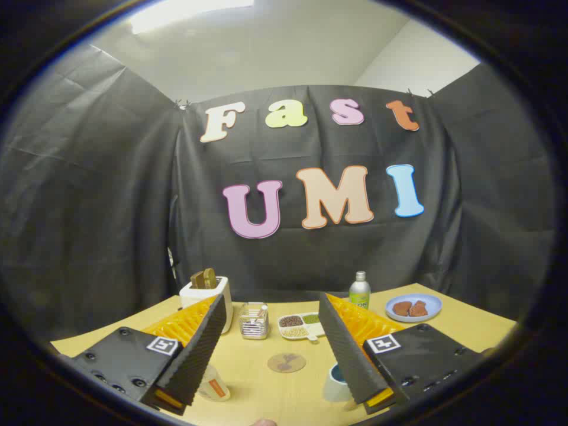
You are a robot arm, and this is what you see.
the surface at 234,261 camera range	86.4 centimeters
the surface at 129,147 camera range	62.0 centimeters
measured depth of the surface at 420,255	75.3 centimeters
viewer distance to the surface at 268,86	109.9 centimeters
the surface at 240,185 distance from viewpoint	91.6 centimeters
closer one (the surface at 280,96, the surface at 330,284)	the surface at 330,284
